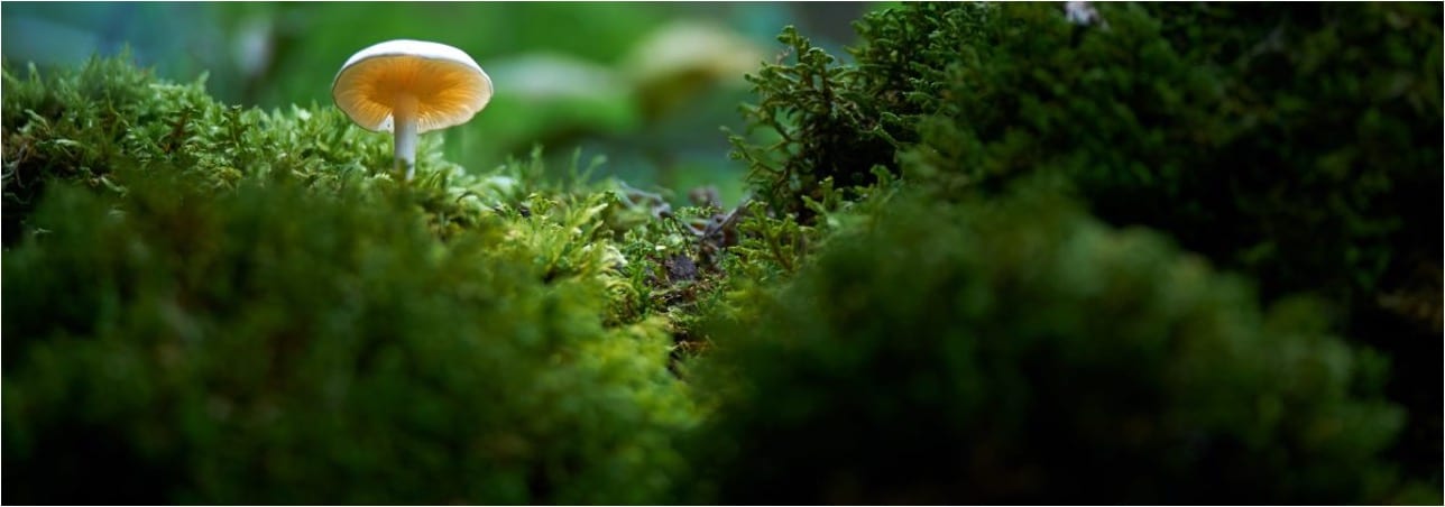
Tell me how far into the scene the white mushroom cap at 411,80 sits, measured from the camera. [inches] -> 8.6
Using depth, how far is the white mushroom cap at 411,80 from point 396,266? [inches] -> 2.8
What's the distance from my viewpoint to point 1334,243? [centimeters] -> 16.2
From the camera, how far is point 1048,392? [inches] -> 5.6
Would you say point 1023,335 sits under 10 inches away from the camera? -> yes
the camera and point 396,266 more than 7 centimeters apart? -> yes
